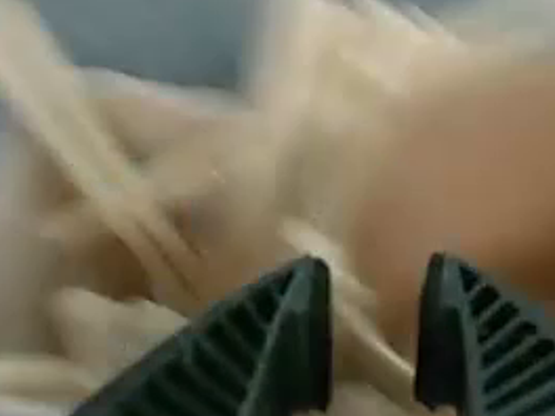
Which is more close to camera, the point at (232, 408) or the point at (68, 47)? The point at (232, 408).
Which is more close to camera, the point at (268, 7) or the point at (501, 379)? The point at (501, 379).
Which is more close to camera, the point at (171, 375) or the point at (76, 13)? The point at (171, 375).
How far off is the point at (114, 61) from whoever took this picture? 44.4 centimetres.
